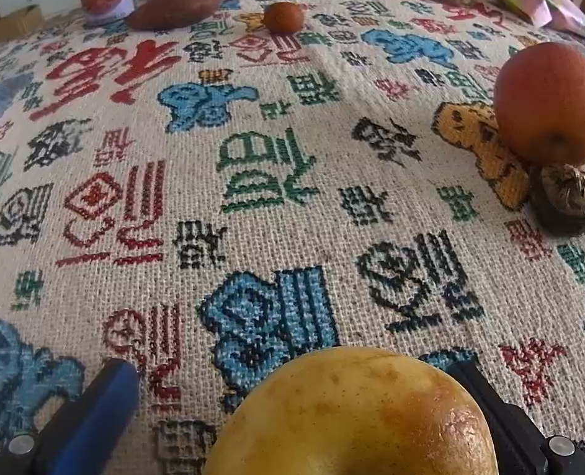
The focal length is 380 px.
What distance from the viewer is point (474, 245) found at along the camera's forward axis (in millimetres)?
142

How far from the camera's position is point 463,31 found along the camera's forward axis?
0.307m

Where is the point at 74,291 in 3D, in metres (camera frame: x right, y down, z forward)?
(-0.083, 0.020, 0.128)

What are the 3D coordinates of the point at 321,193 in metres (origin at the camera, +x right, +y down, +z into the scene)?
(0.012, -0.018, 0.160)

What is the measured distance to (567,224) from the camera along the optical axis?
0.135 metres

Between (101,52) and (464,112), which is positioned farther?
(101,52)

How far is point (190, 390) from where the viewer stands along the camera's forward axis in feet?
0.351

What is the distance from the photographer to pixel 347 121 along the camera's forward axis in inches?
7.58

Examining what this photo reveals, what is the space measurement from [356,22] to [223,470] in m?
0.340

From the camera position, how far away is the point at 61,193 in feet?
0.536

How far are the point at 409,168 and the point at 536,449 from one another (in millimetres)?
133

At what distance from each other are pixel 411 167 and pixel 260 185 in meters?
0.070

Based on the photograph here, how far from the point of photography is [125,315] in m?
0.123

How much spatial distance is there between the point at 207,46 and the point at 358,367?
0.880ft

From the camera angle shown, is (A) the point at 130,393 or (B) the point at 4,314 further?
(B) the point at 4,314

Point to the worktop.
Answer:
(267,170)

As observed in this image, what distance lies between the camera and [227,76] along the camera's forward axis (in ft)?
0.745

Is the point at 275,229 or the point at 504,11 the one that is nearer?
the point at 275,229
